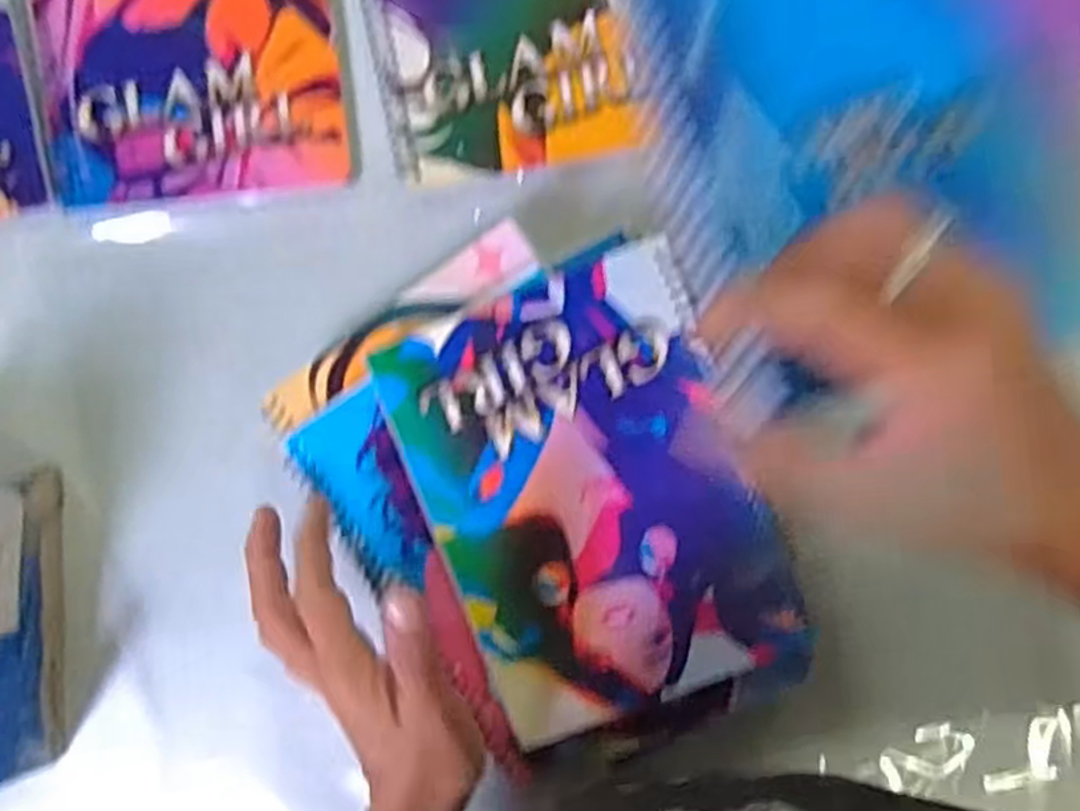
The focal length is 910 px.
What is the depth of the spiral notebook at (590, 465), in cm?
41.3
